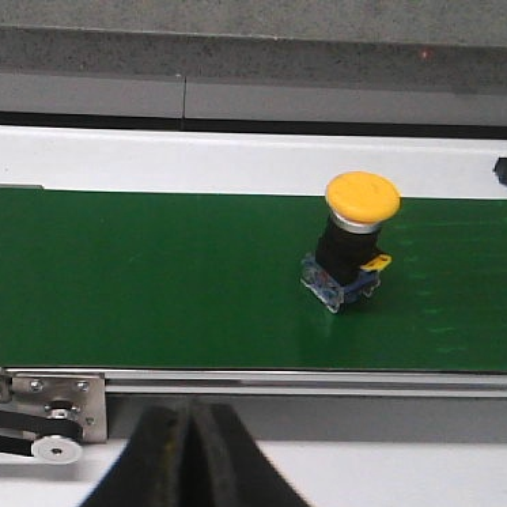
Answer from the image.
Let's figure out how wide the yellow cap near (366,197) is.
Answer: 3.7 centimeters
